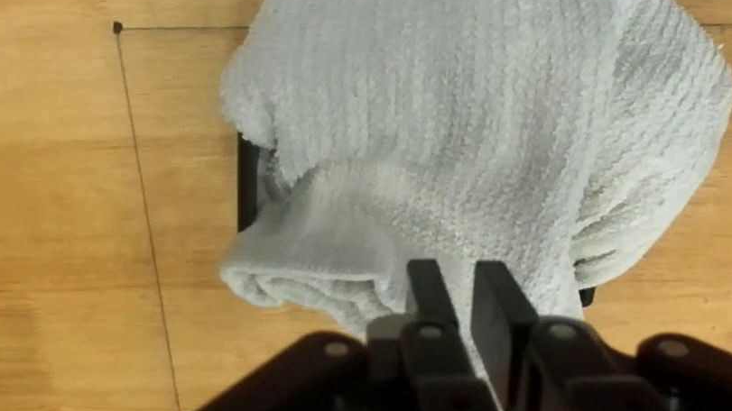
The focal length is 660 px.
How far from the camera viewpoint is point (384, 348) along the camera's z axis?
0.428ft

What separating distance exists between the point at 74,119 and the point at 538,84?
0.254m

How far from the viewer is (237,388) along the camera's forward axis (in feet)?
0.354

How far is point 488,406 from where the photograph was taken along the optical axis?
9.8 cm

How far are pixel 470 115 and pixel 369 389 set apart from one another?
114mm

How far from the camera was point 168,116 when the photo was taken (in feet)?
1.154

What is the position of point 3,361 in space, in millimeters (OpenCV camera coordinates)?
(-228, 98, 406)

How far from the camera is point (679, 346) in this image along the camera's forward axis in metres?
0.121

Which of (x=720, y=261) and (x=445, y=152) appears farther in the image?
(x=720, y=261)

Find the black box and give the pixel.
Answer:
(247, 183)

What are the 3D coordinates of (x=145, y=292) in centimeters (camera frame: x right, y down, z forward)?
(-13.2, 5.2, 39.2)

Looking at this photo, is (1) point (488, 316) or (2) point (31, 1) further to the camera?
(2) point (31, 1)

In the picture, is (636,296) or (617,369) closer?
(617,369)

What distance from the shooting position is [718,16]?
34.6cm

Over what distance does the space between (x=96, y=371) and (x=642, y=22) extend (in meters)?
0.364

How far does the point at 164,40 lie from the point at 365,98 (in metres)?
0.171

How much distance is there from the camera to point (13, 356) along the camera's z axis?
405 mm

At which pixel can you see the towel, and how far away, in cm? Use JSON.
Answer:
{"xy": [464, 67], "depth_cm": 20.7}

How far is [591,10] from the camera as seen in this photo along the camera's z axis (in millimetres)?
207
